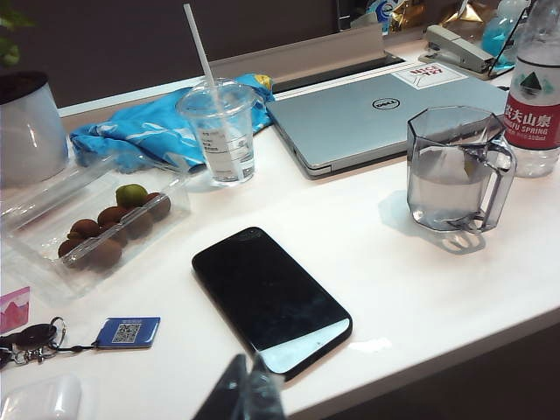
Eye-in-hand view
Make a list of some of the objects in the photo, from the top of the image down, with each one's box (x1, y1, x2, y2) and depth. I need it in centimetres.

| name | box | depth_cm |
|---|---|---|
| plastic water bottle | [504, 0, 560, 178] | 41.2 |
| plastic water bottle | [481, 0, 529, 66] | 67.6 |
| white drinking straw | [184, 4, 242, 180] | 47.0 |
| gray stapler | [419, 24, 495, 77] | 72.5 |
| silver Dell laptop | [267, 63, 508, 177] | 55.5 |
| blue plastic bag | [70, 74, 274, 172] | 58.2 |
| clear plastic cup | [177, 78, 257, 186] | 44.8 |
| clear glass mug | [407, 106, 516, 234] | 34.0 |
| clear plastic container | [0, 156, 190, 297] | 48.8 |
| brown round fruit | [144, 192, 172, 221] | 42.6 |
| brown round fruit | [97, 206, 128, 227] | 43.9 |
| brown round fruit | [126, 211, 154, 239] | 41.1 |
| brown round fruit | [70, 219, 99, 238] | 43.0 |
| brown round fruit | [100, 222, 128, 247] | 39.1 |
| black smartphone | [192, 228, 353, 381] | 33.6 |
| brown round fruit | [89, 239, 122, 270] | 38.8 |
| brown round fruit | [58, 239, 88, 270] | 40.7 |
| blue key tag | [94, 317, 160, 349] | 34.3 |

